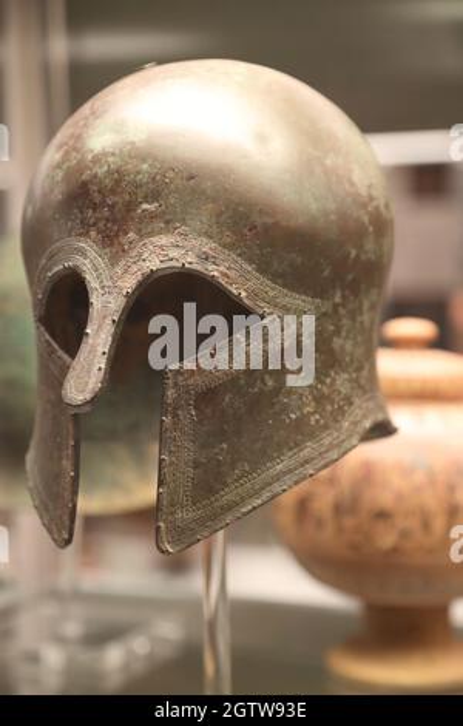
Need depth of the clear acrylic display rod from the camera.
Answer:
0.88 m
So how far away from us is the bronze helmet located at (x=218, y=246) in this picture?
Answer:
0.76 m
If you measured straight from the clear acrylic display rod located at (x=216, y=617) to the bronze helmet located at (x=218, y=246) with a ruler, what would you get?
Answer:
0.22 m
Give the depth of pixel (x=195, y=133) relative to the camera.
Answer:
0.77 m
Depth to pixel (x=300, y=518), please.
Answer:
0.96 m
